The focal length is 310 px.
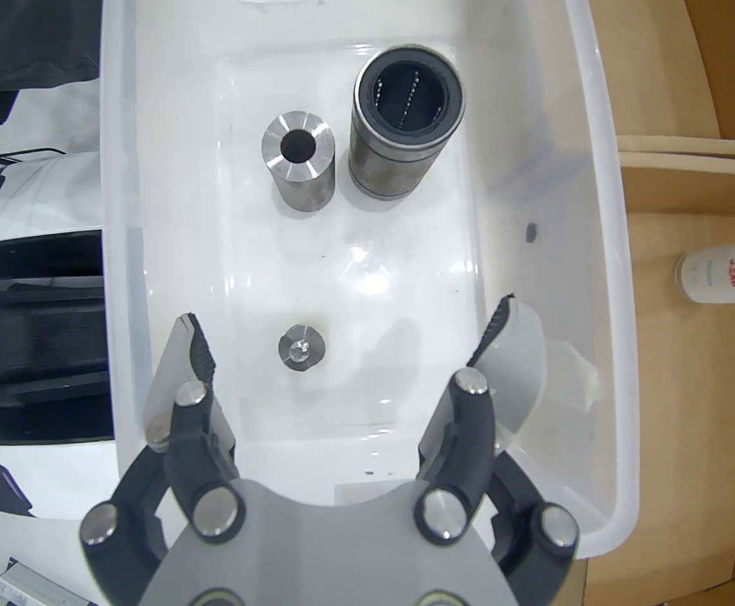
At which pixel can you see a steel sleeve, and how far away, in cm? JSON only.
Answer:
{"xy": [301, 161], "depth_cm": 16.7}

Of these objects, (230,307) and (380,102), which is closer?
(380,102)

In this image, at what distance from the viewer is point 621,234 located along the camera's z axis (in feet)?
0.376

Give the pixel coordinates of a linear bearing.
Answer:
(402, 127)

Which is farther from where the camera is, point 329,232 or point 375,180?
point 329,232

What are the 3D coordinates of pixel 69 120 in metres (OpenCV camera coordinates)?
(-0.790, -0.487, 0.700)

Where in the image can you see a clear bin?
[608, 233]

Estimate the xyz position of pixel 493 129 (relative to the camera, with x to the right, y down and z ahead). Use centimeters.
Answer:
(7.7, -10.6, 18.8)

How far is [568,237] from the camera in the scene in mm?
134

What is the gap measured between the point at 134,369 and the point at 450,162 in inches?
8.43

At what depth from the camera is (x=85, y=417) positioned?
443 millimetres

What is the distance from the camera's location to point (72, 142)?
702 millimetres

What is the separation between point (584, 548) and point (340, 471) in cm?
13.7

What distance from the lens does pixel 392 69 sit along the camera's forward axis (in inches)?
5.49

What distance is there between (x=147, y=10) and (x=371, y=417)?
260mm

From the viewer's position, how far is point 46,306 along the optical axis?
0.435 meters

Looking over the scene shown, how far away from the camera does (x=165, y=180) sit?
0.188 meters

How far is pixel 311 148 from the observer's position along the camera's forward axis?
16.0cm

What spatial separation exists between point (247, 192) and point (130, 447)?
0.161 metres

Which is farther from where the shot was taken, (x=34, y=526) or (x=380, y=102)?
(x=34, y=526)
